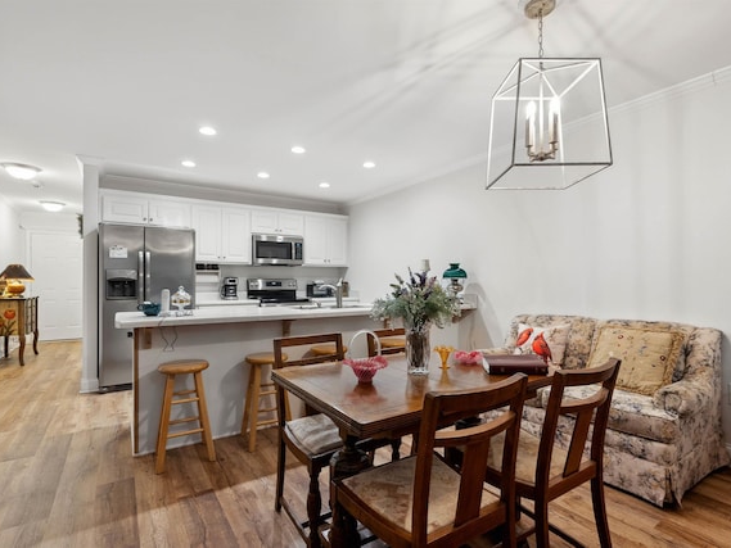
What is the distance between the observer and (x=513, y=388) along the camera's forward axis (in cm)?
124

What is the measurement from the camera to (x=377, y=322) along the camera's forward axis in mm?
3766

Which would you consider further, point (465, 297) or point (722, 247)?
point (465, 297)

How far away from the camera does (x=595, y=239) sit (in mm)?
3220

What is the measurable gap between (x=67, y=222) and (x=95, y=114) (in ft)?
19.8

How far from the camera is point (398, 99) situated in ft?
9.35

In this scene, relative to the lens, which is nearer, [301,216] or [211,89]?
[211,89]

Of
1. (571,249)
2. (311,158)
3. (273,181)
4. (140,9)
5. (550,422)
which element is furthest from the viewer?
(273,181)

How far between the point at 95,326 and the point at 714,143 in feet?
18.7

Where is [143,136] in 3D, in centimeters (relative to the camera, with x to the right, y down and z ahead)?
(-203, -126, 355)

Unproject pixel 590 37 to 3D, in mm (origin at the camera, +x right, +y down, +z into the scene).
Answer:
(1241, -1307, 2157)

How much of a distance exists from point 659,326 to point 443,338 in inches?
78.1

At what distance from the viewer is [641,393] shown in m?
2.49

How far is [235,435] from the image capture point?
3.02 meters

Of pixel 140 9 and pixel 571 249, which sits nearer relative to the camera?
pixel 140 9

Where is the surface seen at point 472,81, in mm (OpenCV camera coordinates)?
(714, -1293, 2613)

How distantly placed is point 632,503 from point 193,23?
348 centimetres

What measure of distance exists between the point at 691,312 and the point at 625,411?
102cm

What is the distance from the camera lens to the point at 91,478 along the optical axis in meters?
2.35

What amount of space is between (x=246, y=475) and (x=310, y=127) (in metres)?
2.71

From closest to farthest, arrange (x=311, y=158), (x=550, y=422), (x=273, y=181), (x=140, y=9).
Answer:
(x=550, y=422)
(x=140, y=9)
(x=311, y=158)
(x=273, y=181)

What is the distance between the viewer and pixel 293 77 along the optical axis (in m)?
2.54

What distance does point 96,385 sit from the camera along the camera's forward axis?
13.7 feet
